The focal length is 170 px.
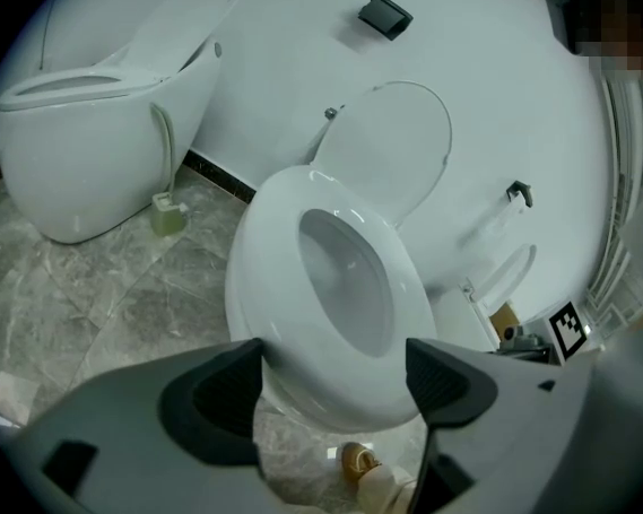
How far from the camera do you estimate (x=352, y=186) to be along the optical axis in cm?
45.6

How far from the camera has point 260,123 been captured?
0.623 m

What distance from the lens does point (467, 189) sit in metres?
0.674

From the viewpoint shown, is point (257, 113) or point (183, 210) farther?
point (257, 113)

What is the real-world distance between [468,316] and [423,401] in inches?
39.46

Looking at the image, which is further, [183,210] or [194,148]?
[194,148]

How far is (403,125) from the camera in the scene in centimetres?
37.3

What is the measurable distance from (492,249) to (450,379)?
4.555 ft

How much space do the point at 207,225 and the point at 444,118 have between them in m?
0.902

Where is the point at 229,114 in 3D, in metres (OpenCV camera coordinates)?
(-0.423, -0.639, 0.597)

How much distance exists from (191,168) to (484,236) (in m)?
1.763

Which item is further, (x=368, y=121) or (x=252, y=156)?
(x=252, y=156)

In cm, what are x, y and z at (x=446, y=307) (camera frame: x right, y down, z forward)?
(74.6, 30.5, 84.3)

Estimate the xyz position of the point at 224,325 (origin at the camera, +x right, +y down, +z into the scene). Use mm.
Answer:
(-282, 196, 441)

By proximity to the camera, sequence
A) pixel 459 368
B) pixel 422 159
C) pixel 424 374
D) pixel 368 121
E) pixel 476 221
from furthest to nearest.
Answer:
pixel 476 221 > pixel 422 159 > pixel 368 121 > pixel 424 374 > pixel 459 368

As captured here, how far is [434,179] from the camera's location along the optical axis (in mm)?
431

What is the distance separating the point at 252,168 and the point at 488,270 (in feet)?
5.650

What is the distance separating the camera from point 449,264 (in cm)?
97.9

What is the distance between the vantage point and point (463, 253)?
0.911m

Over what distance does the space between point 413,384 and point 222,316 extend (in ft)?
1.699

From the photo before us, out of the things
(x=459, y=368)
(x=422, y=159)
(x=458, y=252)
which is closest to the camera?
(x=459, y=368)

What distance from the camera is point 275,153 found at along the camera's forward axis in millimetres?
702

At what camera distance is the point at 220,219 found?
0.681m
